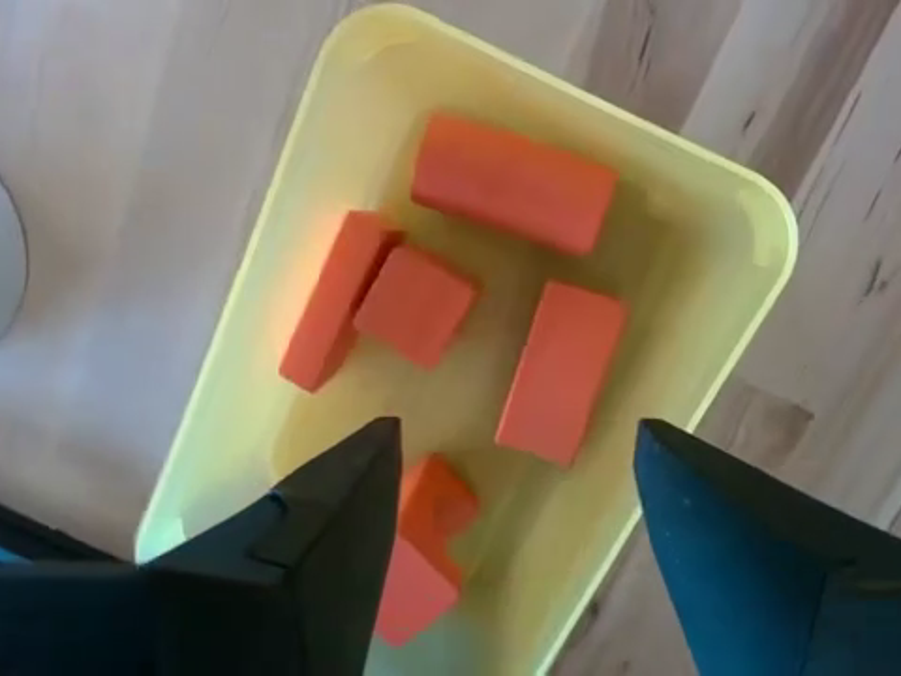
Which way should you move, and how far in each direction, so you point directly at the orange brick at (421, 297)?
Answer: I'd say 0.026 m to the left and 0.005 m up.
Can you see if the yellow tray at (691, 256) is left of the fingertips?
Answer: No
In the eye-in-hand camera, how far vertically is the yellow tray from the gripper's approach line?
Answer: 0.012 m up in the tool frame.
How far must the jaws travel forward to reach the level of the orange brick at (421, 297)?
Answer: Close to 0.085 m.
